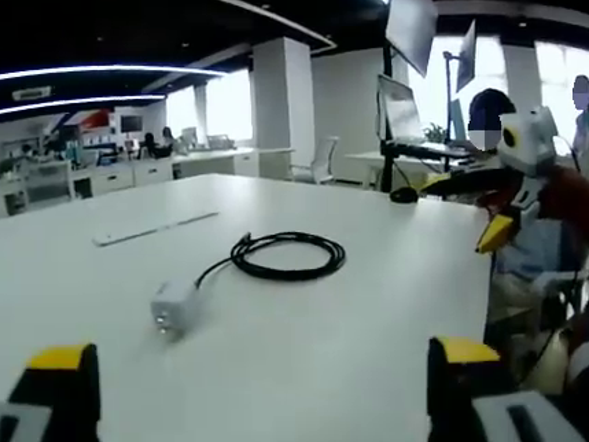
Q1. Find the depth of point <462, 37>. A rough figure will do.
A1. Approx. 3.28 meters.

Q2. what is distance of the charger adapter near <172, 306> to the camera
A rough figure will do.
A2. Approx. 0.24 meters.

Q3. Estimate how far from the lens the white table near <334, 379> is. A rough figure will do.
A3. Approx. 0.20 meters.

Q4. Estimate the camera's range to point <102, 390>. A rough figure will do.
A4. Approx. 0.16 meters.

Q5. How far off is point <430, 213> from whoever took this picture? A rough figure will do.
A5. Approx. 0.64 meters.

